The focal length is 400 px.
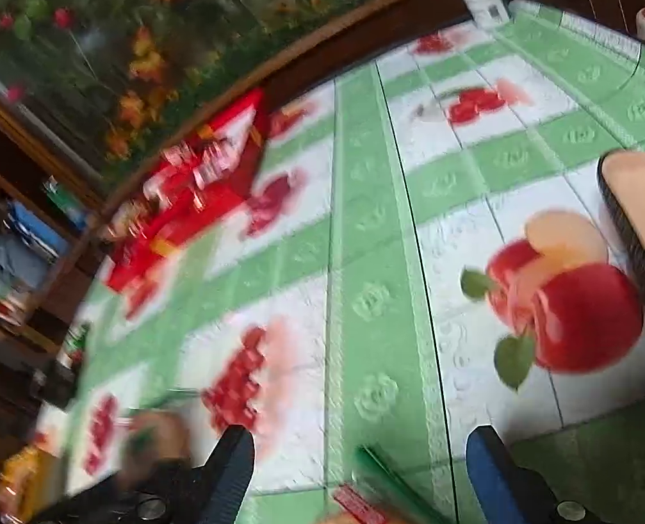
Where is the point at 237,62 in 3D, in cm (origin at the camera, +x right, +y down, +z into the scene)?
(-28.4, -66.1, 115.4)

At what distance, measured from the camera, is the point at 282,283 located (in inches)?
10.94

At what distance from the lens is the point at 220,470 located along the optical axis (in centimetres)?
9.0

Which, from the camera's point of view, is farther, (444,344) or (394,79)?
(394,79)

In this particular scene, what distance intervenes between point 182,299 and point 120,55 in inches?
46.14

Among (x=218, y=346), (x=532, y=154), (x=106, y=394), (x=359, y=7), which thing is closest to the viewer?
(x=532, y=154)

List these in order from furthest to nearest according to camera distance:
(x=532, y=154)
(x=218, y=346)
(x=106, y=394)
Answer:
1. (x=106, y=394)
2. (x=218, y=346)
3. (x=532, y=154)

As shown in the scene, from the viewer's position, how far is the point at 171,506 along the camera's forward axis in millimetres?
72

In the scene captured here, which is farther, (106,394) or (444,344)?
(106,394)

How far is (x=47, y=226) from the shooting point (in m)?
1.445

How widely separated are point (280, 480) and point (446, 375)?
0.324ft

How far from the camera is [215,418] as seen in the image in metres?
0.231

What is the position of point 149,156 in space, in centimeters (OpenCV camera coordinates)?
(-63.7, -40.6, 132.3)

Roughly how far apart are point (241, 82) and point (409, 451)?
1.251 meters

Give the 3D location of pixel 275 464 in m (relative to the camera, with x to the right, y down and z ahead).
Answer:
(-0.026, 0.103, 0.183)

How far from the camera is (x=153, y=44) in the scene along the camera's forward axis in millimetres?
1056

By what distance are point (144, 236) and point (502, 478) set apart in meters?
0.467

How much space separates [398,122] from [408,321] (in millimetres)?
212

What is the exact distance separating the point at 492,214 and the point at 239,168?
0.982 feet

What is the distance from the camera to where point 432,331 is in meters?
0.179

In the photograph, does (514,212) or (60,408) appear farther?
(60,408)

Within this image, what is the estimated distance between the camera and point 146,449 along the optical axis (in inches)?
8.93

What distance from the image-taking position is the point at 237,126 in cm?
55.7
